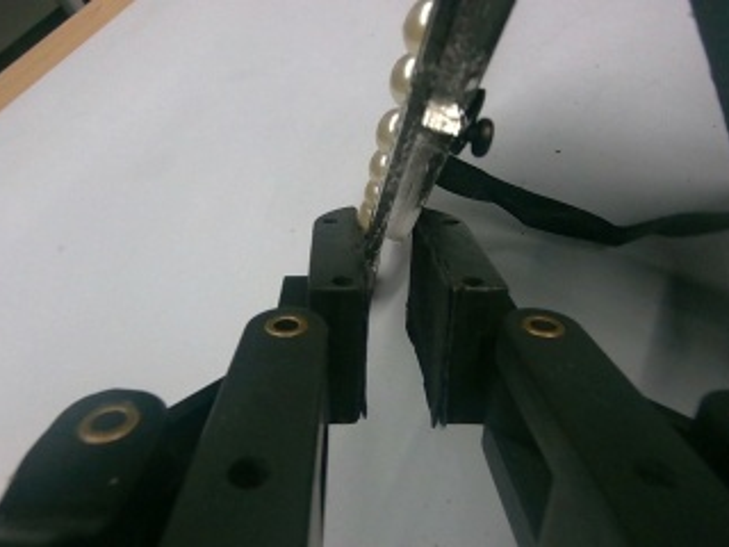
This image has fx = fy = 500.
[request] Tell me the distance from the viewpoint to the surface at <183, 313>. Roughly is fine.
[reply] About 168 mm
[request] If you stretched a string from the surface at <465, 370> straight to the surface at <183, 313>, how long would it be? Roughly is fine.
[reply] About 114 mm
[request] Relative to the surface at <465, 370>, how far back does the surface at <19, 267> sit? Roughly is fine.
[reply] About 111 mm
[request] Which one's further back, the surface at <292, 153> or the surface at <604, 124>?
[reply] The surface at <292, 153>
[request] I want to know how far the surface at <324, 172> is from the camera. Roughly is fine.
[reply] About 193 mm
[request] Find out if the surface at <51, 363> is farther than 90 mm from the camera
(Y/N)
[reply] Y
